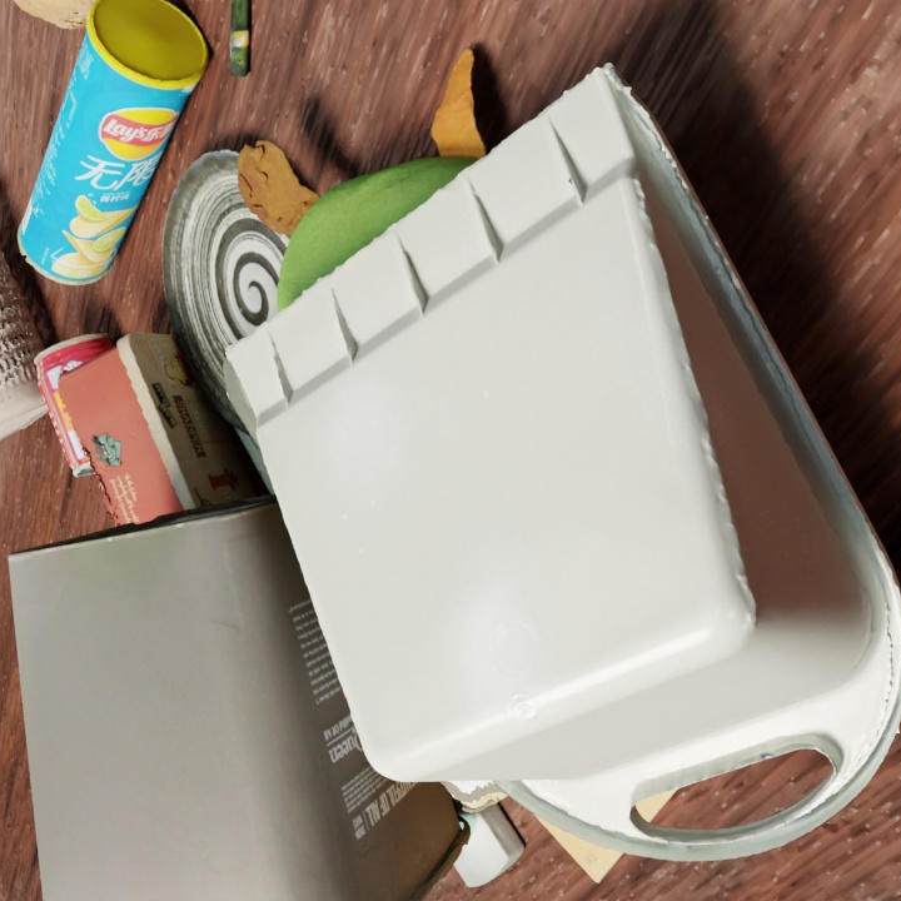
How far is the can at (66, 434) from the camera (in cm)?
86.9
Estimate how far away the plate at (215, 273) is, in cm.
70.9
